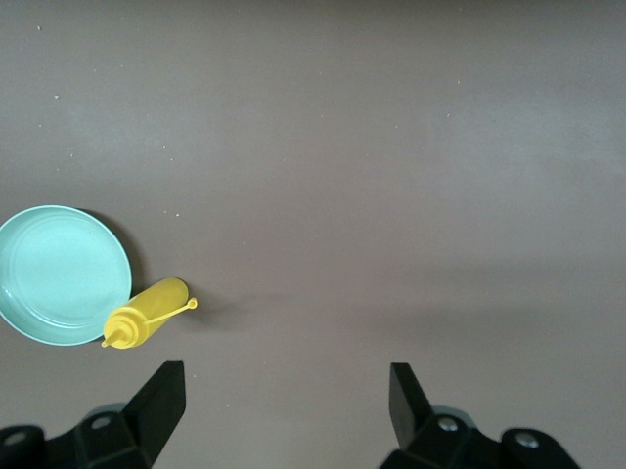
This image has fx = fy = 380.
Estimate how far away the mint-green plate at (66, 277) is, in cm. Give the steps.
Physical span ≈ 19.5 cm
Edges: (66, 207), (66, 345)
Span in pixels = 345 - 207 = 138 px
Distance from the camera = focal length * physical span / span in pixels = 380 * 19.5 / 138 = 53.7 cm
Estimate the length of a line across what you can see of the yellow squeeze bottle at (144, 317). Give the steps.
Physical span ≈ 4.6 cm
Edges: (132, 298), (154, 331)
Span in pixels = sqrt((154 - 132)^2 + (331 - 298)^2) = 40 px
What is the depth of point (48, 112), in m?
0.510
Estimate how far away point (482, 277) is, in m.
0.547
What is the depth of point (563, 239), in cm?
54.1
